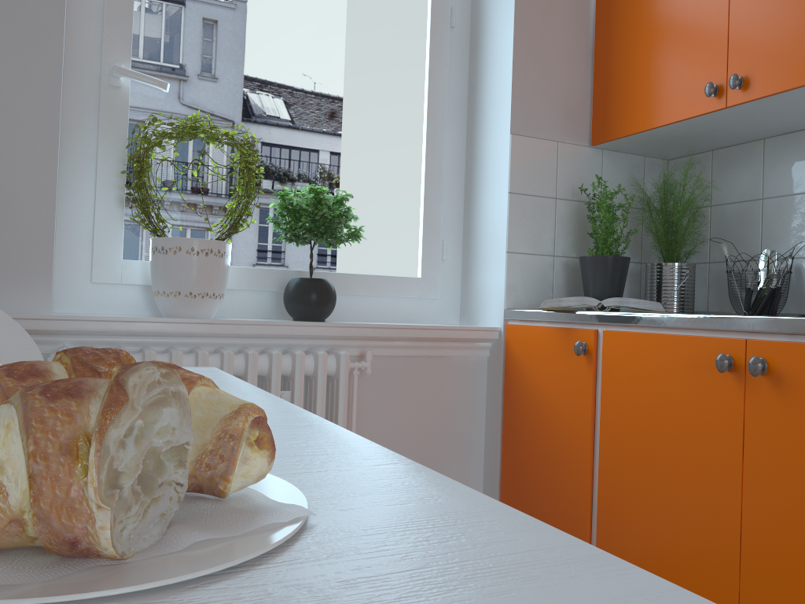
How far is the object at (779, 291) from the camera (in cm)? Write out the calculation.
Opposite edges: (791, 260), (773, 316)
True size ≈ 16.5 cm
Size in pixels = √((791 - 773)² + (316 - 260)²) = 59 px
Focal length ≈ 700 px
Distance from the camera = focal length · true size / size in pixels = 700 · 16.5 / 59 = 195.8 cm
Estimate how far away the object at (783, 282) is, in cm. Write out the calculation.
Opposite edges: (786, 251), (776, 315)
True size ≈ 18.4 cm
Size in pixels = √((786 - 776)² + (315 - 251)²) = 65 px
Distance from the camera = focal length · true size / size in pixels = 700 · 18.4 / 65 = 198.2 cm
